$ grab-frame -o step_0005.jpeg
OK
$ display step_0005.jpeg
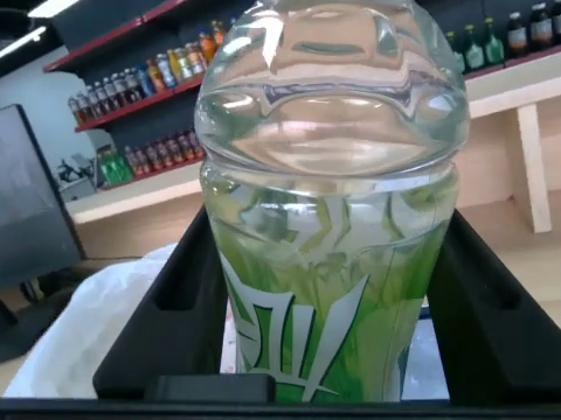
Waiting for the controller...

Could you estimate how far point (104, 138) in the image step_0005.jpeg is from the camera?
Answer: The depth is 2.50 metres.
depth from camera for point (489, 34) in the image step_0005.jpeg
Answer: Maybe 1.65 metres.
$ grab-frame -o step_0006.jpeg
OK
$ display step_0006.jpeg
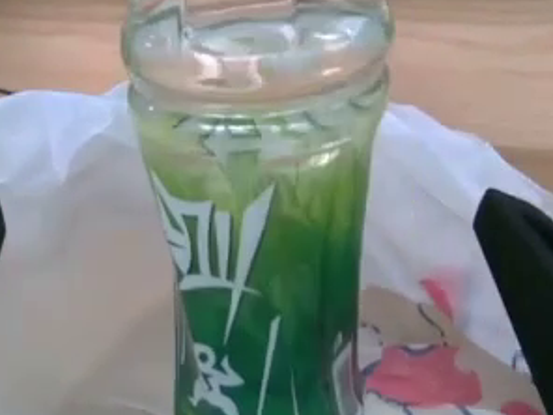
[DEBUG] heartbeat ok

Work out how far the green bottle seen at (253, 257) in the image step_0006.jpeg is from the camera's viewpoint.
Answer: It's 0.15 metres away.
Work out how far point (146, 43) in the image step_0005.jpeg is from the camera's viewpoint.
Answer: Depth: 2.11 metres.
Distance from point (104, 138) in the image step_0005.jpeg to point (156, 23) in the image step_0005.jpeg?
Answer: My estimate is 0.91 metres.
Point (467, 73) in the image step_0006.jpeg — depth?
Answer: Point (467, 73) in the image step_0006.jpeg sits about 0.43 metres away.
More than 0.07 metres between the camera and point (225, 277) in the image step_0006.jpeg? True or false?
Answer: True.
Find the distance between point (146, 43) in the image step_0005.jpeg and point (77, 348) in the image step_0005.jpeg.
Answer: ~2.07 metres
